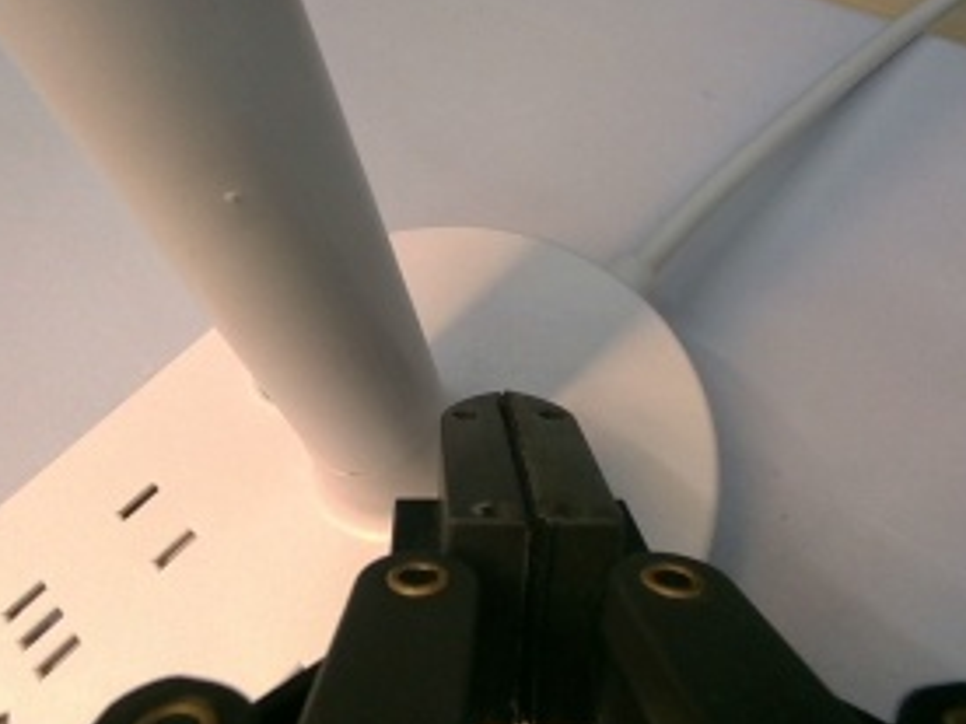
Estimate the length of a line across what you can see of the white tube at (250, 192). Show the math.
Actual span ≈ 2.1 cm
Edges: (169, 251), (345, 124)
Span in the image = √((345 − 169)² + (251 − 124)²) = 217 px
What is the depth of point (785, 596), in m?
0.132
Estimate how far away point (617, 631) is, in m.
0.066
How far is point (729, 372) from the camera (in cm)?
15.5
